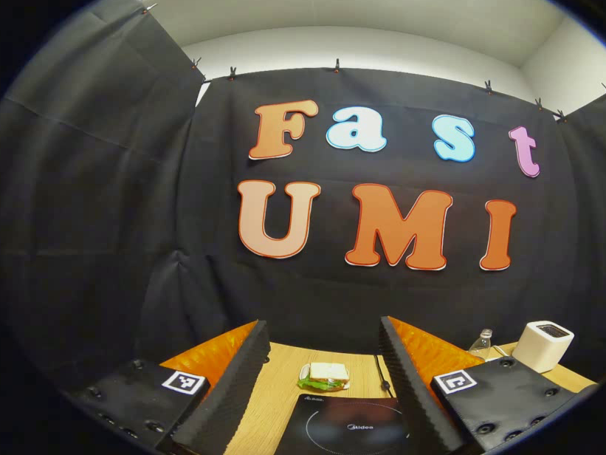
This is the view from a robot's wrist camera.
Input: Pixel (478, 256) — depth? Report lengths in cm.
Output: 62.5 cm.
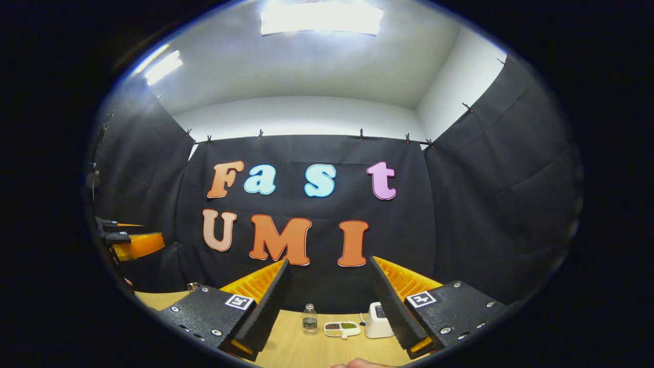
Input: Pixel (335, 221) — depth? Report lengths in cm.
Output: 83.4 cm.
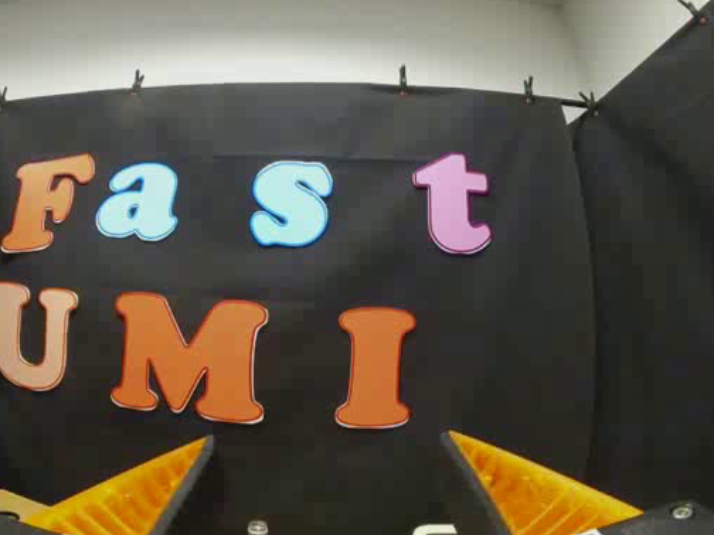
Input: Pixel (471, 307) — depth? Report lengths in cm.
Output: 93.9 cm.
